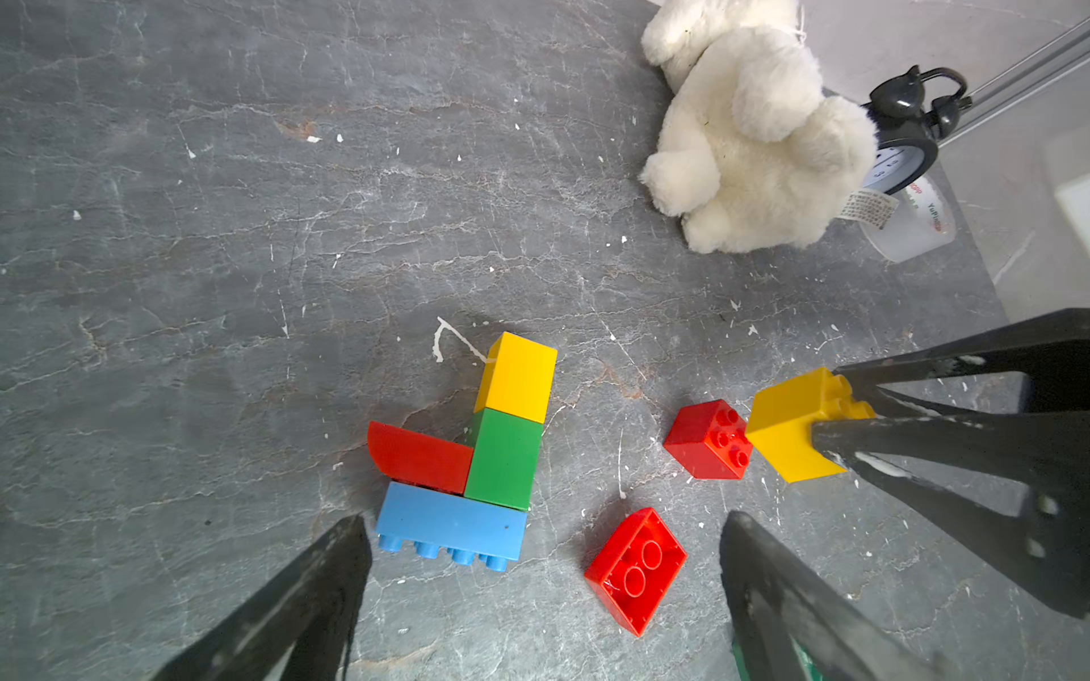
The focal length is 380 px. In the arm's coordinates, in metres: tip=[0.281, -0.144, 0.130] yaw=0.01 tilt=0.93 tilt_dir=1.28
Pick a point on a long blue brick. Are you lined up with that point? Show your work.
Long blue brick: pixel (463, 526)
Spot straight below the gripper: (472, 521)
Error right in the picture ≈ -0.004 m
Error up in the picture ≈ -0.002 m
Picture right, in the arm's axes = (cos(yaw), sin(yaw)) = (cos(0.01), sin(0.01)) = (1.000, 0.010)
Picture up, in the arm's axes = (-sin(yaw), cos(yaw)) = (-0.010, 1.000)
Move = error right × picture right + error up × picture up = -0.004 × (1.000, 0.010) + (-0.002) × (-0.010, 1.000) = (-0.004, -0.002) m
Goal = tip + move = (0.281, -0.144) + (-0.004, -0.002) = (0.277, -0.146) m
Length of the move = √((-0.004)² + (-0.002)²) = 0.004 m
Lined up (within 0.02 m)? 0.004 < 0.02, so yes
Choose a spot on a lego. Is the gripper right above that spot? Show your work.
Lego: pixel (633, 571)
Spot straight below the gripper: (472, 521)
Error right in the picture ≈ 0.091 m
Error up in the picture ≈ -0.025 m
Picture right, in the arm's axes = (cos(yaw), sin(yaw)) = (cos(0.01), sin(0.01)) = (1.000, 0.010)
Picture up, in the arm's axes = (-sin(yaw), cos(yaw)) = (-0.010, 1.000)
Move = error right × picture right + error up × picture up = 0.091 × (1.000, 0.010) + (-0.025) × (-0.010, 1.000) = (0.091, -0.024) m
Goal = tip + move = (0.281, -0.144) + (0.091, -0.024) = (0.372, -0.168) m
Length of the move = √(0.091² + (-0.024)²) = 0.094 m
Lined up (within 0.02 m)? 0.094 ≥ 0.02, so no
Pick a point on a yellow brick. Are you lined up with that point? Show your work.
Yellow brick: pixel (516, 381)
Spot straight below the gripper: (472, 521)
Error right in the picture ≈ 0.018 m
Error up in the picture ≈ 0.060 m
Picture right, in the arm's axes = (cos(yaw), sin(yaw)) = (cos(0.01), sin(0.01)) = (1.000, 0.010)
Picture up, in the arm's axes = (-sin(yaw), cos(yaw)) = (-0.010, 1.000)
Move = error right × picture right + error up × picture up = 0.018 × (1.000, 0.010) + 0.060 × (-0.010, 1.000) = (0.017, 0.060) m
Goal = tip + move = (0.281, -0.144) + (0.017, 0.060) = (0.298, -0.084) m
Length of the move = √(0.017² + 0.060²) = 0.062 m
Lined up (within 0.02 m)? 0.062 ≥ 0.02, so no
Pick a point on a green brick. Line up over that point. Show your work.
Green brick: pixel (505, 438)
Spot straight below the gripper: (472, 521)
Error right in the picture ≈ 0.013 m
Error up in the picture ≈ 0.034 m
Picture right, in the arm's axes = (cos(yaw), sin(yaw)) = (cos(0.01), sin(0.01)) = (1.000, 0.010)
Picture up, in the arm's axes = (-sin(yaw), cos(yaw)) = (-0.010, 1.000)
Move = error right × picture right + error up × picture up = 0.013 × (1.000, 0.010) + 0.034 × (-0.010, 1.000) = (0.013, 0.034) m
Goal = tip + move = (0.281, -0.144) + (0.013, 0.034) = (0.294, -0.110) m
Length of the move = √(0.013² + 0.034²) = 0.036 m
Already lined up (within 0.02 m)? 0.036 ≥ 0.02, so no
